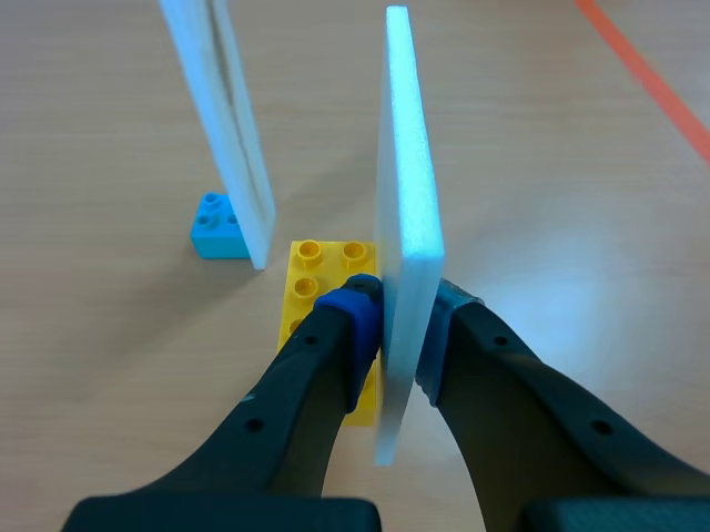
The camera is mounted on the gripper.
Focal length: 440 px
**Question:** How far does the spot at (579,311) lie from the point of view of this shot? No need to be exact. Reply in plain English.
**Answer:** Estimated at 0.21 m.

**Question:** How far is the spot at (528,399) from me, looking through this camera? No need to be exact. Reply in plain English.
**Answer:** Around 0.07 m.

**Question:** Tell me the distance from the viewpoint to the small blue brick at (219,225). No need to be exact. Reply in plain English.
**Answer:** I'd say 0.22 m.

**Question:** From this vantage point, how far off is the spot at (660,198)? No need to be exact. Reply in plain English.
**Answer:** 0.26 m, roughly.

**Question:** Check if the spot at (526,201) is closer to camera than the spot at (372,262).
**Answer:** no

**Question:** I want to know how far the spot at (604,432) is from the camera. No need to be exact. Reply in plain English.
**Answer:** About 0.07 m from the camera.

